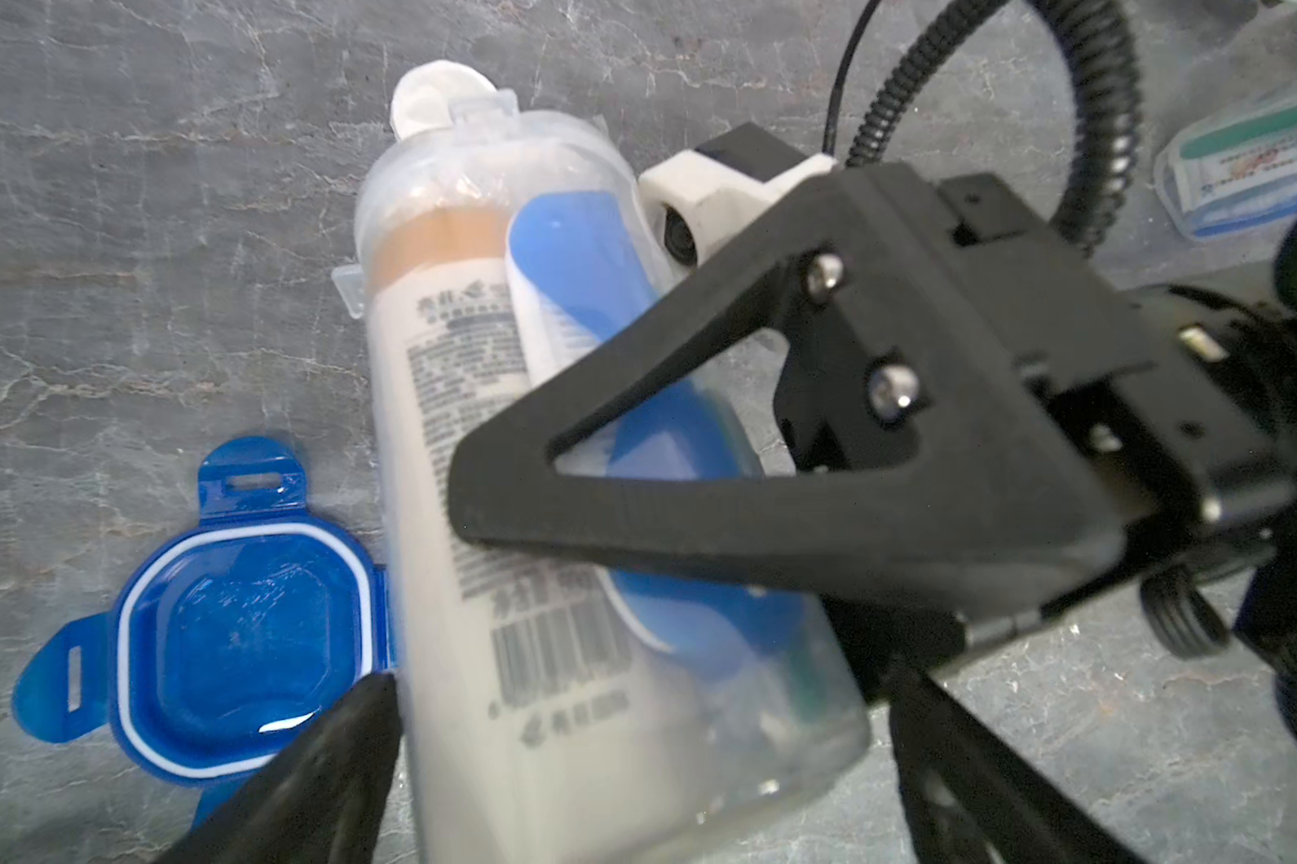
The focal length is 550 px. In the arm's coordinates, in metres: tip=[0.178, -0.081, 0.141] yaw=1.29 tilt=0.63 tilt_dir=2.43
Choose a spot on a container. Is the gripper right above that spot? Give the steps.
Container: pixel (630, 712)
Where the gripper would land: (639, 690)
Offset right in the picture ≈ -0.008 m
Offset up in the picture ≈ 0.006 m (measured in the arm's xy plane; from this camera angle, the point appears below the landing spot)
Picture right, in the arm's axes = (cos(yaw), sin(yaw)) = (cos(1.29), sin(1.29)) = (0.277, 0.961)
Picture up, in the arm's axes = (-sin(yaw), cos(yaw)) = (-0.961, 0.277)
Move = offset right × picture right + offset up × picture up = -0.008 × (0.277, 0.961) + 0.006 × (-0.961, 0.277) = (-0.008, -0.006) m
Target = tip + move = (0.178, -0.081) + (-0.008, -0.006) = (0.170, -0.087) m
Length of the move = √((-0.008)² + (-0.006)²) = 0.010 m
Lined up (within 0.02 m)? 0.010 < 0.02, so yes
